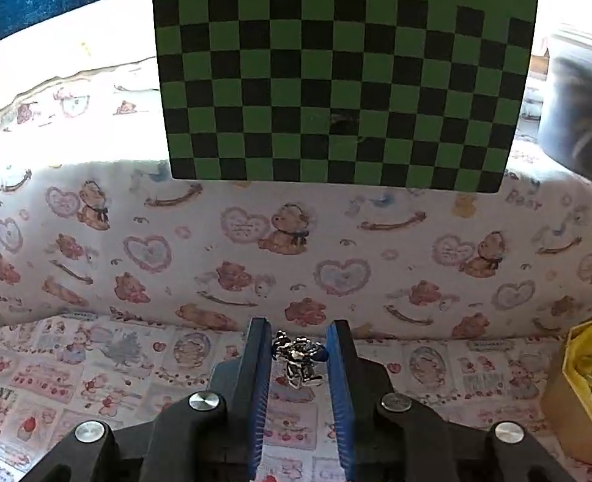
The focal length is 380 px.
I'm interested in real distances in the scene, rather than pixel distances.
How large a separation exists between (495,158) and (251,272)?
16.5 centimetres

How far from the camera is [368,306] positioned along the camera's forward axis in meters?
0.262

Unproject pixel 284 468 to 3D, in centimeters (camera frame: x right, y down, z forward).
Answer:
(-0.7, 13.3, 19.1)

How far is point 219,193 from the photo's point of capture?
0.705ft

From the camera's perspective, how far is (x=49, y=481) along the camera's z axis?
0.163 feet

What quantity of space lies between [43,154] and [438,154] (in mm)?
260

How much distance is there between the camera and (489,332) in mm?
272

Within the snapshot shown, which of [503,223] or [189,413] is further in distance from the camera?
[503,223]

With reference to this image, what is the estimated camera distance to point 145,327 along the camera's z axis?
0.280 metres

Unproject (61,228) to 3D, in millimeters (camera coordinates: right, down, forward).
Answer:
(-173, -9, 238)

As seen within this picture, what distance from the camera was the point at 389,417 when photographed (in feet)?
0.240

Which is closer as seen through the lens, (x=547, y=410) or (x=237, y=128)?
(x=237, y=128)

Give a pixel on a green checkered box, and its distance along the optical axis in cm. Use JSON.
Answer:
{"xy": [345, 51], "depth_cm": 14.3}

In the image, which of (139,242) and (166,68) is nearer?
(166,68)

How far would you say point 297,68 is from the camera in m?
0.149

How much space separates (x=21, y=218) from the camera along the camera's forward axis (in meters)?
0.232

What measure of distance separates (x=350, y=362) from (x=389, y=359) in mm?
183

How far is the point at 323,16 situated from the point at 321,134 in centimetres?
5.4
